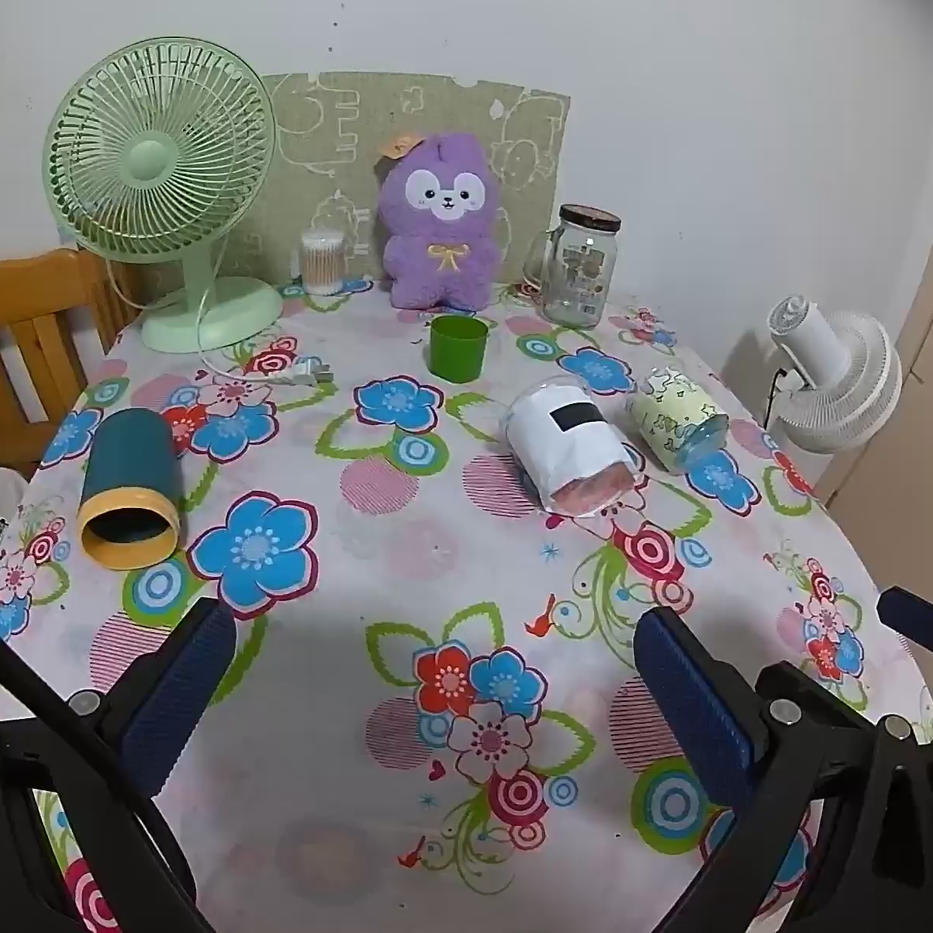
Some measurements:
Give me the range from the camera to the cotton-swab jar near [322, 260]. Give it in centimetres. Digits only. 52.6
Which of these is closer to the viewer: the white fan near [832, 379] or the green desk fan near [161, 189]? green desk fan
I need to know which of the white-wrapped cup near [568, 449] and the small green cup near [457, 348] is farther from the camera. small green cup
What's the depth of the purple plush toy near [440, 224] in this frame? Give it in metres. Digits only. 0.476
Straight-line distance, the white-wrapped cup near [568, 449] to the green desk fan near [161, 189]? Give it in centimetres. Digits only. 37.6
